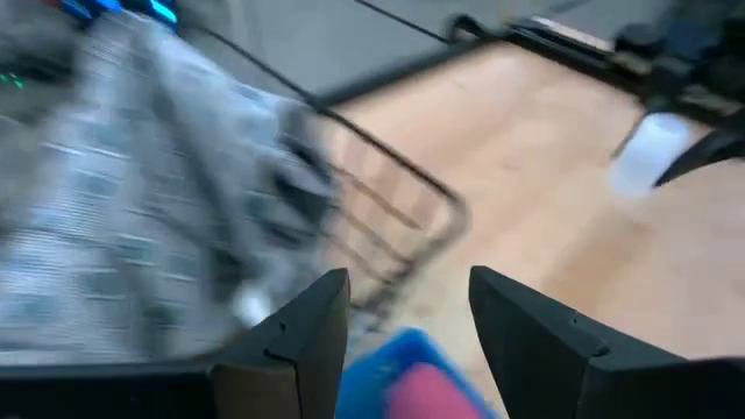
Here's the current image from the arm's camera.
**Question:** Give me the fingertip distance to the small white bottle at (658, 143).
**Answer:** roughly 27.2 cm

